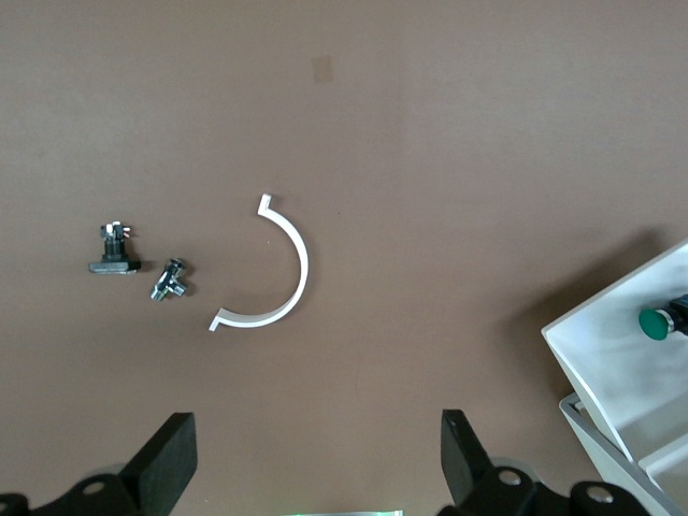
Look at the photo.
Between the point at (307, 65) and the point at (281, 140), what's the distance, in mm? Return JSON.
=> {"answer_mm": 94}
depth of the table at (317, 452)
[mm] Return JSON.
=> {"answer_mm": 619}
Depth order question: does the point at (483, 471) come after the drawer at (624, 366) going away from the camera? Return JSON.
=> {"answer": false}
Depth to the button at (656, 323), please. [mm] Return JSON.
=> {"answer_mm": 492}
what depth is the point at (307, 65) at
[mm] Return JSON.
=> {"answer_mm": 499}
